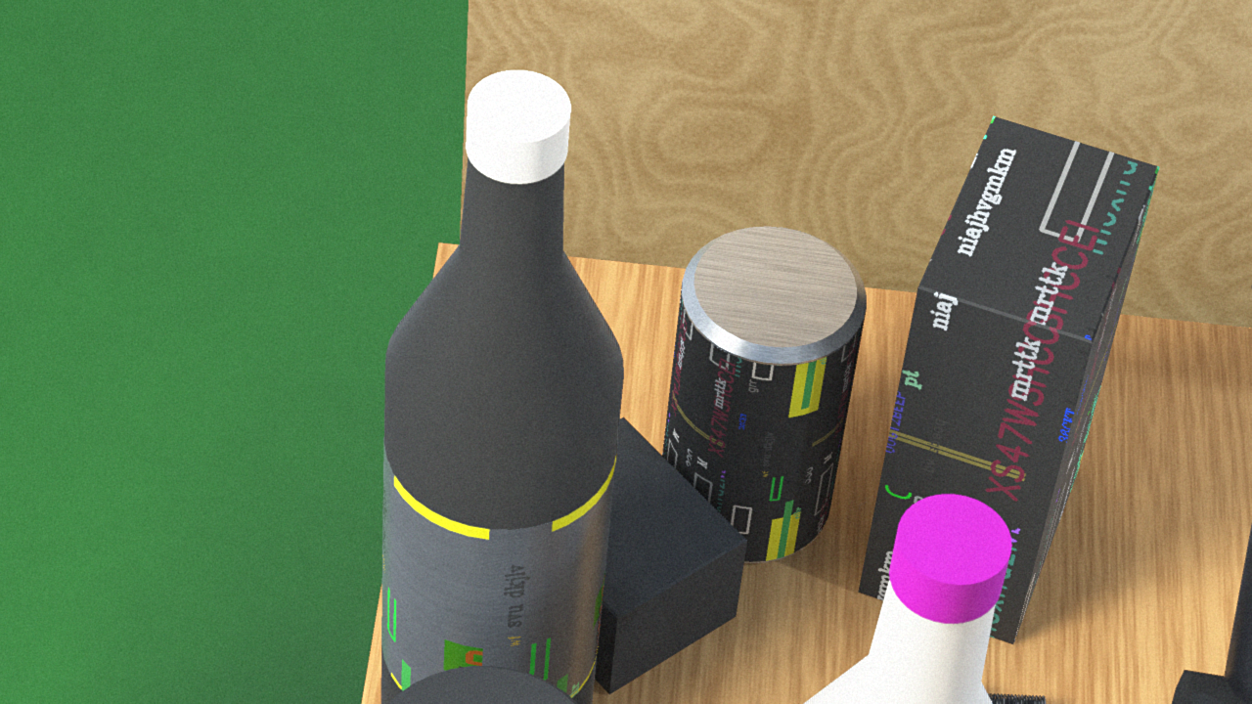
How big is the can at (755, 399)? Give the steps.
Actual span ≈ 11.4 cm
Endpoints: (733, 525), (786, 228)
Span in the image = √((786 - 733)² + (525 - 228)²) = 302 px
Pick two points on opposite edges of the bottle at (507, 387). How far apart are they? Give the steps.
Actual span ≈ 7.4 cm
Endpoints: (385, 385), (622, 390)
Span in the image = √((622 - 385)² + (390 - 385)²) = 237 px
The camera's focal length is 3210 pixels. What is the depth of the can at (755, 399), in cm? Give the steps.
Depth = focal length · actual span / span in the image = 3210 · 11.4 / 302 = 121.2 cm
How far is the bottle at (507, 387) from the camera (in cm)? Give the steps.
Depth = focal length · actual span / span in the image = 3210 · 7.4 / 237 = 100.2 cm
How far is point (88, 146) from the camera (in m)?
2.301
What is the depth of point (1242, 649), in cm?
95.5
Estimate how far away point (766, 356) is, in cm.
112.0
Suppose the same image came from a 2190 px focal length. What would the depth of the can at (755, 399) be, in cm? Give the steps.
Depth = focal length · actual span / span in the image = 2190 · 11.4 / 302 = 82.7 cm
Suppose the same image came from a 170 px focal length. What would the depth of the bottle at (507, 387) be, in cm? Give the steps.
Depth = focal length · actual span / span in the image = 170 · 7.4 / 237 = 5.3 cm
